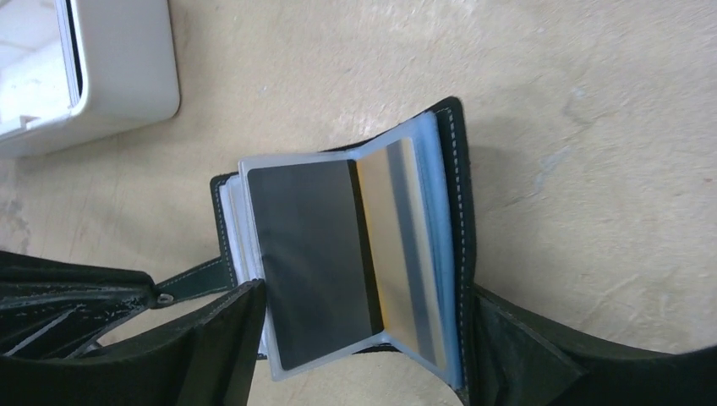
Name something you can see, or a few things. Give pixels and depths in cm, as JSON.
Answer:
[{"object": "orange-yellow card", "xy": [406, 246], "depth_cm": 12.9}, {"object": "holder", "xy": [461, 168], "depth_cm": 10.6}, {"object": "dark card", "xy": [309, 254], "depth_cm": 14.6}]

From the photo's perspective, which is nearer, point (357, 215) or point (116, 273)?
point (357, 215)

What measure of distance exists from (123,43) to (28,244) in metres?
0.285

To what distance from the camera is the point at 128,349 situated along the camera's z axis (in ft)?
0.240

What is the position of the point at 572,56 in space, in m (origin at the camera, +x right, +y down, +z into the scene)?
(0.078, -0.057, 0.137)

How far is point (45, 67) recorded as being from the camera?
30.1 centimetres

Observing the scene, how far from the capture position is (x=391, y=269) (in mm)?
142

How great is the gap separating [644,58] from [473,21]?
0.208 feet

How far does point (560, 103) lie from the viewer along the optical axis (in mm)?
140

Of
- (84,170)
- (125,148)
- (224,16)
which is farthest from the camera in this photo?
(84,170)

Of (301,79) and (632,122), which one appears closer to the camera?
(632,122)

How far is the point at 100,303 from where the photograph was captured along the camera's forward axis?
0.612 feet

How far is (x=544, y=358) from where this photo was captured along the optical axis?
0.243ft

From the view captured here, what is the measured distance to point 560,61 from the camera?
0.139 metres

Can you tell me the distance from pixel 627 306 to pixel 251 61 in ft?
0.704

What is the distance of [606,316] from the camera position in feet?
0.461

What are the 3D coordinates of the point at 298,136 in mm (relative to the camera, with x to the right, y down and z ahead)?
(-36, -39, 198)

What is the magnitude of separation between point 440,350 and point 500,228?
61mm
